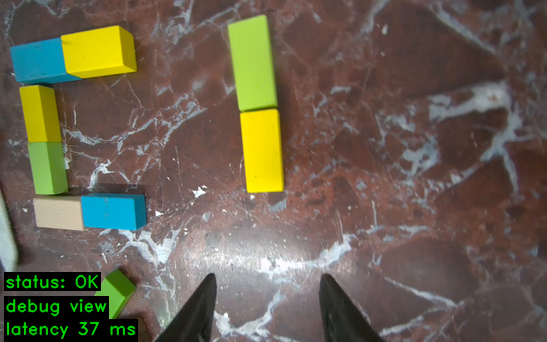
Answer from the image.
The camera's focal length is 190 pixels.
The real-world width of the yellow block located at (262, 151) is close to 1.2in.
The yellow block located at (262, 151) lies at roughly 6.0in from the camera.
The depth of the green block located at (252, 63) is 5.8in.
